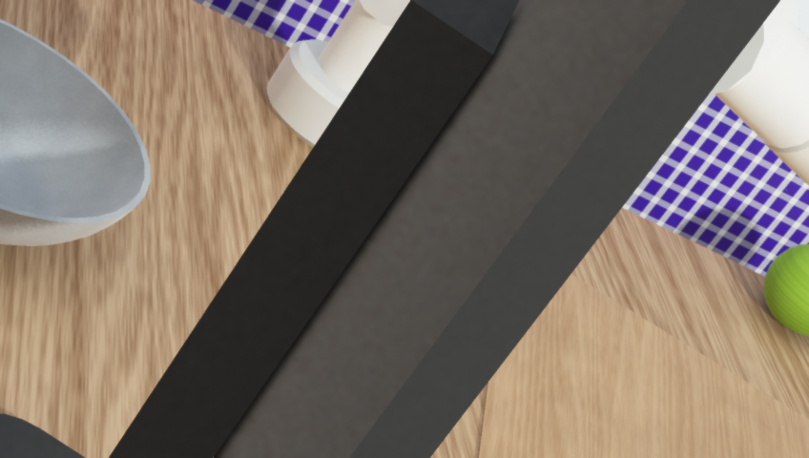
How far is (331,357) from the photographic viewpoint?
35.5 centimetres

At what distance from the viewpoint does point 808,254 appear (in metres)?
1.209

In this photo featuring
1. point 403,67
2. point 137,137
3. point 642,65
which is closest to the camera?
point 642,65

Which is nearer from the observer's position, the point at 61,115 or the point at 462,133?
the point at 462,133

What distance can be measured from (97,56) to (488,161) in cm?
71.2

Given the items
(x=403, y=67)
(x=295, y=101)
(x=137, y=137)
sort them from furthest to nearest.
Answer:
(x=295, y=101)
(x=137, y=137)
(x=403, y=67)

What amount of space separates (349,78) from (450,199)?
2.359 ft

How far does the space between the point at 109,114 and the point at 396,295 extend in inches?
22.27

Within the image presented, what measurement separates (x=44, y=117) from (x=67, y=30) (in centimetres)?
14.4

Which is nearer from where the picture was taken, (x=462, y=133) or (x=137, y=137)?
(x=462, y=133)

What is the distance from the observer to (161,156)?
3.061 ft

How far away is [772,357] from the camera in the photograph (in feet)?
3.861

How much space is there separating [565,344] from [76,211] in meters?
0.320

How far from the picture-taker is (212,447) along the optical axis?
1.698ft

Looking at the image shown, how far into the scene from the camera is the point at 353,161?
0.476m

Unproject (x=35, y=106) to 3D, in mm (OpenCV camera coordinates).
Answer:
(-174, -58, 856)

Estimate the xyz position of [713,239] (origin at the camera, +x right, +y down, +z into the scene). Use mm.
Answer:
(228, 8, 1337)

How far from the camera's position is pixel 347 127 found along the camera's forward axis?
47.2 cm

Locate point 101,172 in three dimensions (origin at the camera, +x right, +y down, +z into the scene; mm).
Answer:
(-140, -26, 836)

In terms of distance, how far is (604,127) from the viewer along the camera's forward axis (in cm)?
20.1

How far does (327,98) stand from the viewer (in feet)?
3.364

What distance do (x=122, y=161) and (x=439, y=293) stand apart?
1.991 feet
